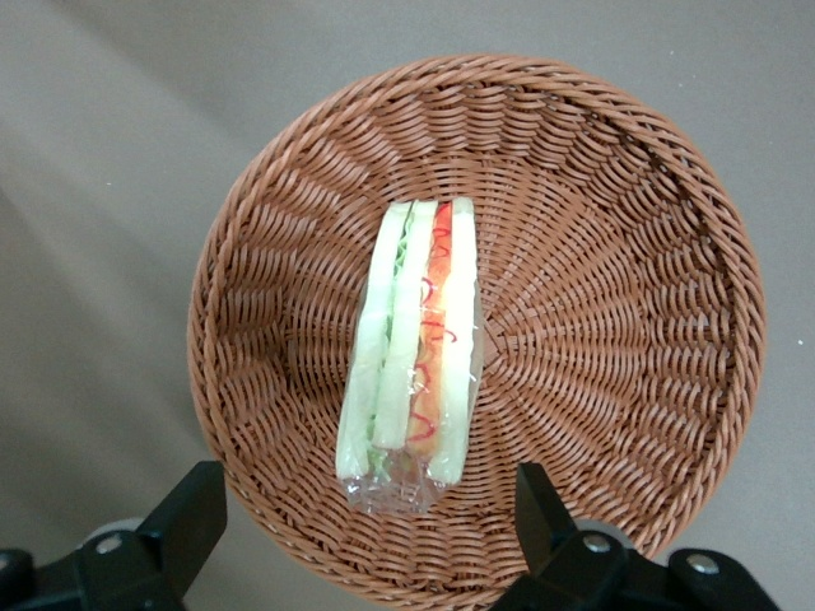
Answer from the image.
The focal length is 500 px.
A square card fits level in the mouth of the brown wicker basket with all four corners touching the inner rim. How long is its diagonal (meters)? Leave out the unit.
0.272

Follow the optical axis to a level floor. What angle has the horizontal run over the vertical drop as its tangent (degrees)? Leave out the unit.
7

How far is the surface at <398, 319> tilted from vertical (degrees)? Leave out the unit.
45

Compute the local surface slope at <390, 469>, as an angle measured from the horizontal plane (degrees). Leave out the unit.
9

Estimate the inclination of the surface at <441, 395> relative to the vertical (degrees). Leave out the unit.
49

